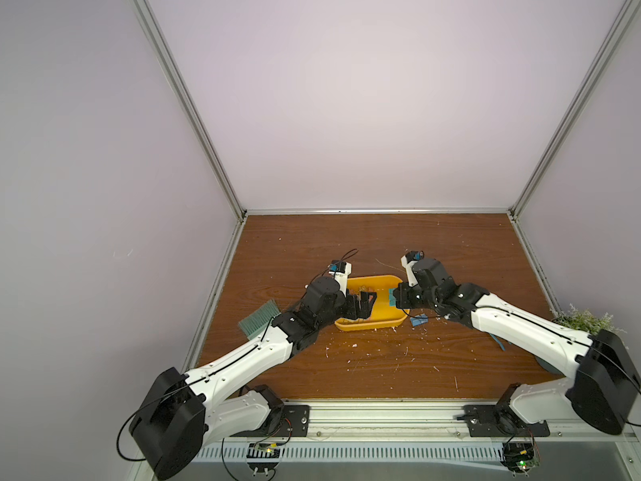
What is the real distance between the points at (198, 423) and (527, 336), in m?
0.521
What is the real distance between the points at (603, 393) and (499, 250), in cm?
75.3
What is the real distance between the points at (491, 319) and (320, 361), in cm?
52.7
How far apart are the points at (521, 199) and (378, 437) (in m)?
1.020
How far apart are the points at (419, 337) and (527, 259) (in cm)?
54.7
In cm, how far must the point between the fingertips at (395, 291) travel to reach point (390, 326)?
14.2
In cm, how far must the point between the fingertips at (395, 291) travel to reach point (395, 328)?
15.4
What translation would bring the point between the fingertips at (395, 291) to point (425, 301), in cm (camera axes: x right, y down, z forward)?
5.2, -0.5, -15.4
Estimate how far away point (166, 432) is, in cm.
42.1
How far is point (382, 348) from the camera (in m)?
0.868
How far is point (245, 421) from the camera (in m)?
0.582
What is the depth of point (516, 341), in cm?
51.0
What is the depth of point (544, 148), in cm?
103.5
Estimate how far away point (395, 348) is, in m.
0.870
